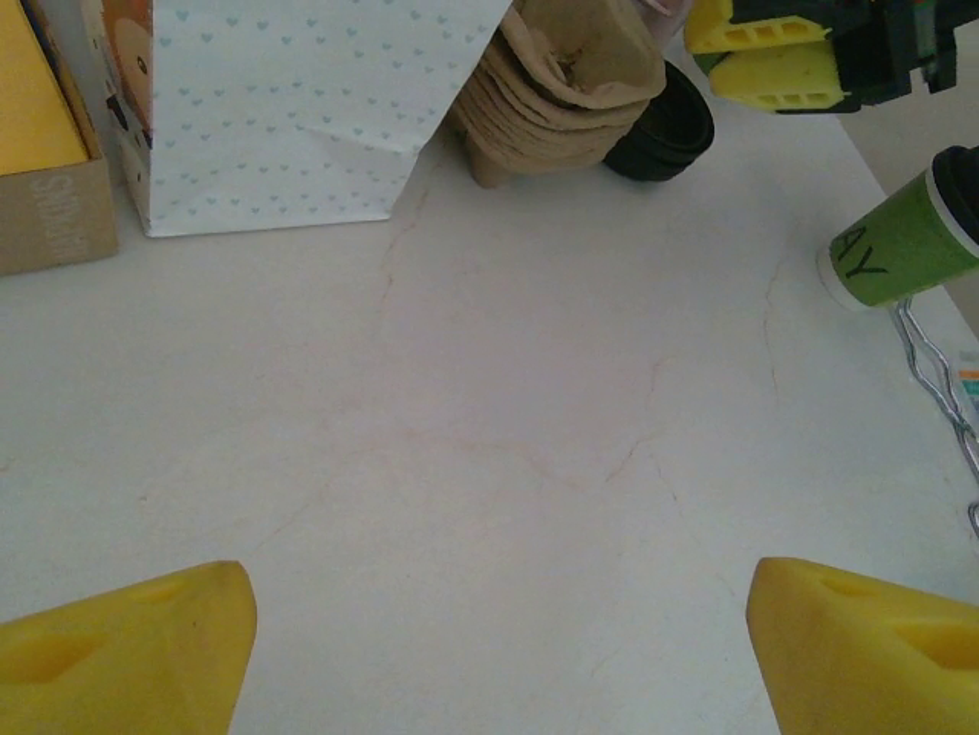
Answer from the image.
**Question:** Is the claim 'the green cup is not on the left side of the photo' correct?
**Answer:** yes

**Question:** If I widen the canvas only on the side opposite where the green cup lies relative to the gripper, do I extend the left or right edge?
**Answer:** left

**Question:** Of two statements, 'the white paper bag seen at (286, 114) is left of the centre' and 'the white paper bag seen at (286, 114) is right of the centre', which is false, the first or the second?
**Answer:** the second

